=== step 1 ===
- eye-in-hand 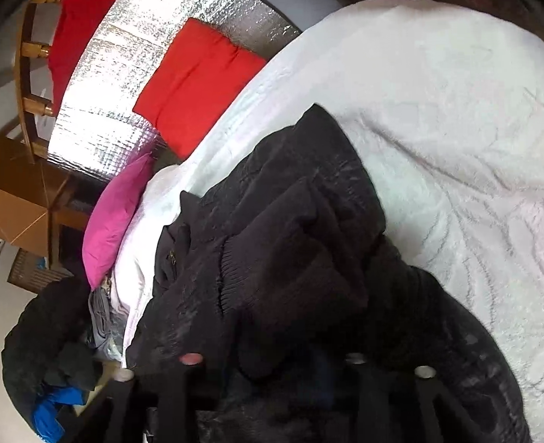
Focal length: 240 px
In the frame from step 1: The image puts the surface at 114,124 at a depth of 72.9 centimeters.
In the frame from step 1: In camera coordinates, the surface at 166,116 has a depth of 64.9 centimeters.
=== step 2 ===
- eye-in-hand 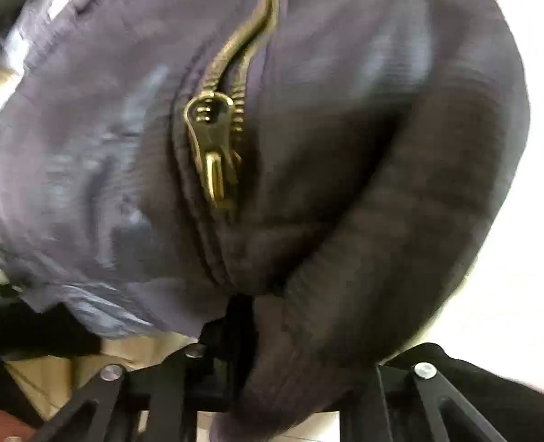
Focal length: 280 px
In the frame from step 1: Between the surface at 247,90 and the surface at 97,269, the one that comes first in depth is the surface at 247,90.
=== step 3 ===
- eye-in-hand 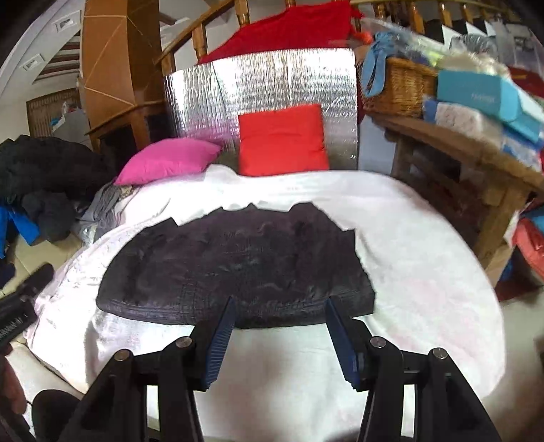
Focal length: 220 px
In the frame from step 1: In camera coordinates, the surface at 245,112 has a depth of 38.6 centimeters.
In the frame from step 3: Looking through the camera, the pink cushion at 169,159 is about 72.1 centimeters away.
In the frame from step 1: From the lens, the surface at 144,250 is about 54.6 centimeters away.
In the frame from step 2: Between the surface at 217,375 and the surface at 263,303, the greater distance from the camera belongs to the surface at 263,303.
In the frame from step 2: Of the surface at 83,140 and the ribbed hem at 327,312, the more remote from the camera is the surface at 83,140.
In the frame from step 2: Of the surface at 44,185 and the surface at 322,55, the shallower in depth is the surface at 322,55.
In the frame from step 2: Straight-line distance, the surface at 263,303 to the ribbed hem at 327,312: 2.7 centimeters.
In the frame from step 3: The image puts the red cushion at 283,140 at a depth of 94.0 centimeters.
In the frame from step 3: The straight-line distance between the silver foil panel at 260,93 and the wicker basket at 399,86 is 67.0 centimeters.
